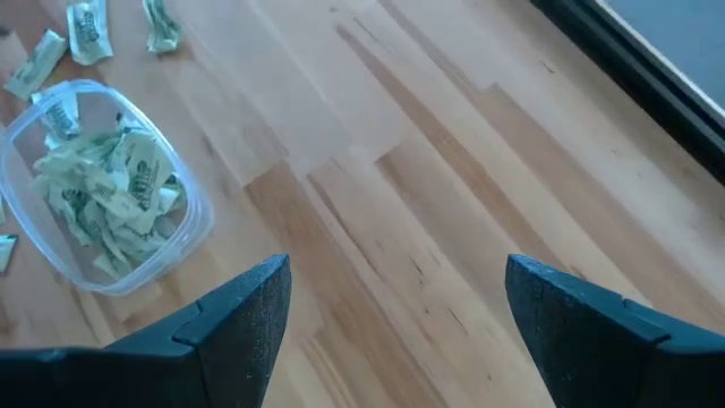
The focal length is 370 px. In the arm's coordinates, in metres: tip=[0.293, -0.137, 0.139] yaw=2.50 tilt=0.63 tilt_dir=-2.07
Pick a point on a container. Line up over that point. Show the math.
Container: at (102, 102)
Spot straight below the gripper: (408, 289)
Offset right in the image ≈ -0.246 m
Offset up in the image ≈ 0.149 m
Image right, in the arm's axes = (cos(yaw), sin(yaw)) = (cos(2.50), sin(2.50)) = (-0.801, 0.598)
Image up, in the arm's axes = (-sin(yaw), cos(yaw)) = (-0.598, -0.801)
Move = offset right * image right + offset up * image up = -0.246 * (-0.801, 0.598) + 0.149 * (-0.598, -0.801) = (0.108, -0.266) m
New position = tip + move = (0.293, -0.137) + (0.108, -0.266) = (0.401, -0.403) m
Length of the move = sqrt(0.108^2 + (-0.266)^2) = 0.287 m
Lined up to begin with (within 0.02 m)? 0.287 >= 0.02, so no
